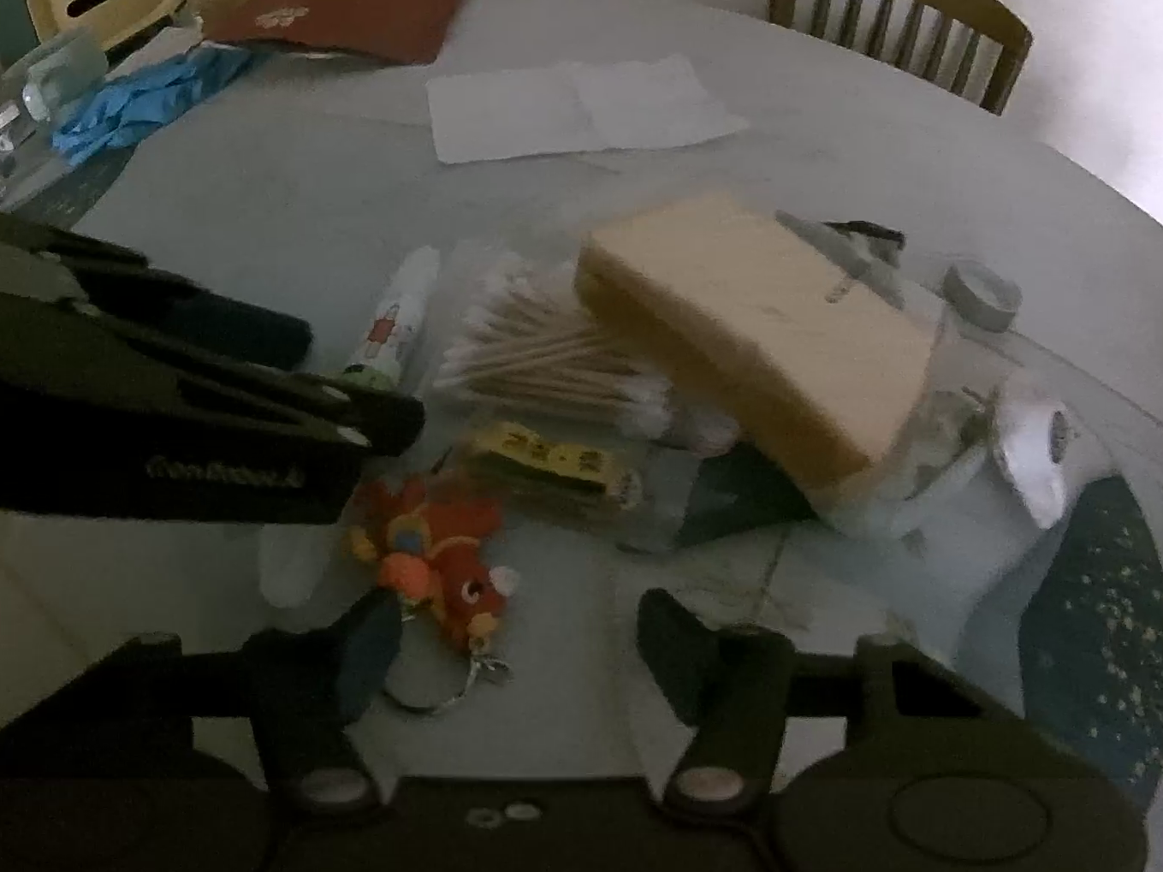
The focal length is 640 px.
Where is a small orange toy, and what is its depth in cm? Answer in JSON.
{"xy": [421, 542], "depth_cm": 16.9}
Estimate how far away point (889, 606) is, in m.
0.168
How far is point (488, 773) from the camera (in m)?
0.148
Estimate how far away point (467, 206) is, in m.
0.267
